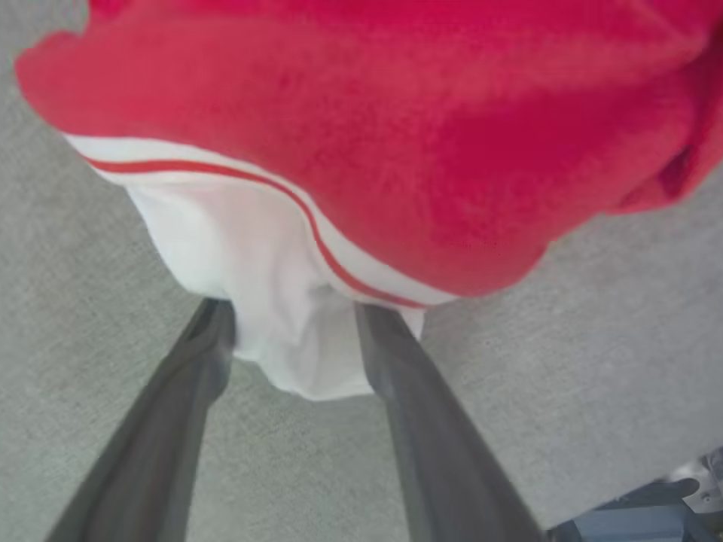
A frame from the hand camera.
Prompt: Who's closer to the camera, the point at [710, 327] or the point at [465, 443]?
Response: the point at [465, 443]

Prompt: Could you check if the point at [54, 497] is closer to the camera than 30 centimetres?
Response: yep

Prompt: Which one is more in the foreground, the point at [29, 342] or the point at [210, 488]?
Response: the point at [29, 342]

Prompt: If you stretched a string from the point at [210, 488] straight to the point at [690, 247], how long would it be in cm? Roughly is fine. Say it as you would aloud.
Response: nineteen centimetres

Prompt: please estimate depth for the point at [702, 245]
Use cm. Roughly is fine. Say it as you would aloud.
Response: thirteen centimetres

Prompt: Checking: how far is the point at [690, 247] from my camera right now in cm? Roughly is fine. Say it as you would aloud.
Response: thirteen centimetres

